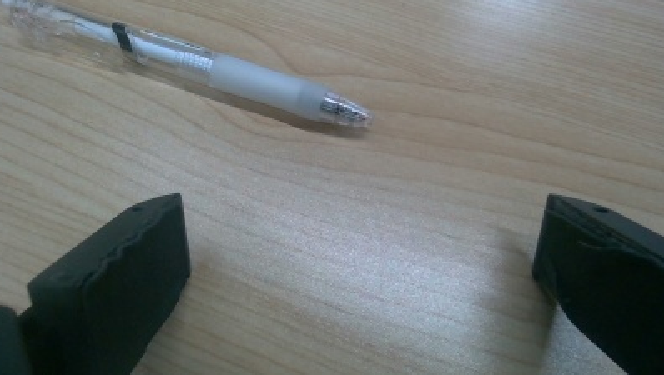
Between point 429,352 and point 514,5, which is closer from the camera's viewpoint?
point 429,352

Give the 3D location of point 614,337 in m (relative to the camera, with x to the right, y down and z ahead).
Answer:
(0.052, 0.028, 0.067)

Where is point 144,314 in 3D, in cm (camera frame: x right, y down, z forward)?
(-3.5, 2.4, 6.8)

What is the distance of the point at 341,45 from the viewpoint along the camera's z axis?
13.5cm

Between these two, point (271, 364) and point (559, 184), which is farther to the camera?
point (559, 184)

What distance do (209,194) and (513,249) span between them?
0.290 ft

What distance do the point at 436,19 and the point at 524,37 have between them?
3.4 cm

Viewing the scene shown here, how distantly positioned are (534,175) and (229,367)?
4.00 inches

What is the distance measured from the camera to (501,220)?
0.10 metres

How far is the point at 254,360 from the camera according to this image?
0.09 metres

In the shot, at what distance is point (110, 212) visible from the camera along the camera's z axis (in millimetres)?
105

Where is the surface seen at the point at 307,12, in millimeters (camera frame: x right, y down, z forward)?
(-10, -69, 143)

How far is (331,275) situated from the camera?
9.7 centimetres

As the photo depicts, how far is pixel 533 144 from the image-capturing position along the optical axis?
0.380 feet

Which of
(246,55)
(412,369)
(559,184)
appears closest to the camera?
(412,369)

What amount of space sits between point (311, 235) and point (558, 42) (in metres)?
0.12

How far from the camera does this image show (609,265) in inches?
2.61

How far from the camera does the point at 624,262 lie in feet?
0.21

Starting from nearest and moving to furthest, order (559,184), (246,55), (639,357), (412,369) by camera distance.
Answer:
(639,357) < (412,369) < (559,184) < (246,55)

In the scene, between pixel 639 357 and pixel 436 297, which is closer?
pixel 639 357

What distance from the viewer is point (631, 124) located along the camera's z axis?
0.12m

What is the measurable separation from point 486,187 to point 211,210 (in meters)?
0.08

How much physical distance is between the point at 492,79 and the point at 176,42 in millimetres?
110
